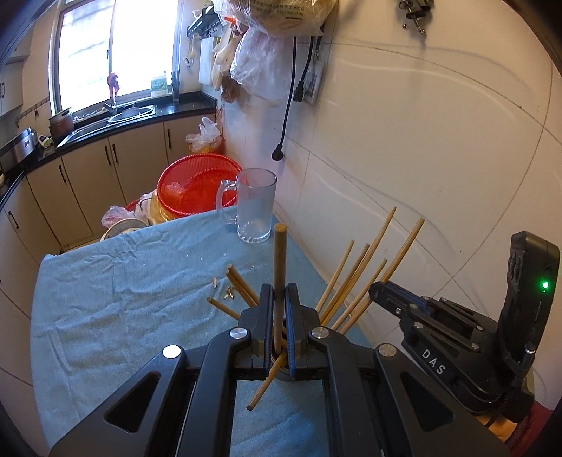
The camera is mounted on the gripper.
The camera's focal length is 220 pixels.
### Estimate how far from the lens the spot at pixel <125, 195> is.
118.4 cm

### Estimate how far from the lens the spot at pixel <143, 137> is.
102.1 cm

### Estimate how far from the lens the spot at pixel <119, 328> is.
28.6 cm

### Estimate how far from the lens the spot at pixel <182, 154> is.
123.9 cm

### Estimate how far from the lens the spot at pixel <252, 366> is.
6.4 cm

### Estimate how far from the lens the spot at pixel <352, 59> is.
31.3 cm

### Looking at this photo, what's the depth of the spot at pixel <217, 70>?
71.3 cm

